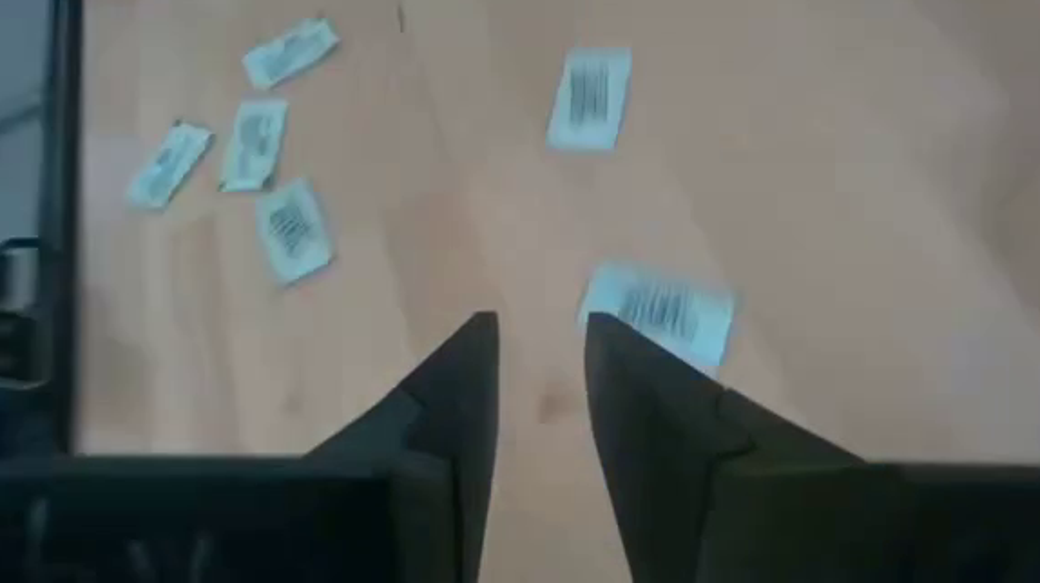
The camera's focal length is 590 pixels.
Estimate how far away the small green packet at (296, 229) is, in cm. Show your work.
True size ≈ 3.3 cm
Opposite edges: (265, 245), (321, 217)
Size in pixels = sqrt((321 - 265)^2 + (245 - 217)^2) = 63 px
Depth = focal length * true size / size in pixels = 590 * 3.3 / 63 = 30.9 cm
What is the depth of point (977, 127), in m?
0.252
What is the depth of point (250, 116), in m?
0.354
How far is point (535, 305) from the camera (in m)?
0.268
